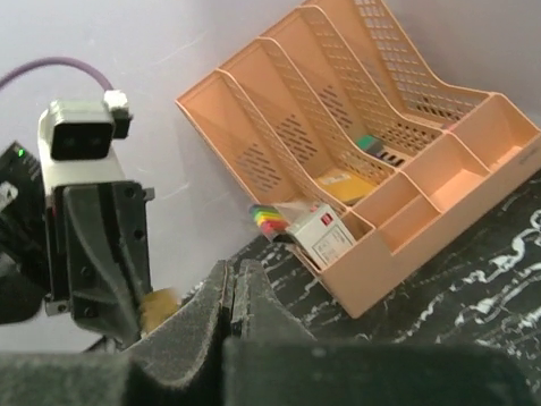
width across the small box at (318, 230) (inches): 2.2
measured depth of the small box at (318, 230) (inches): 22.6
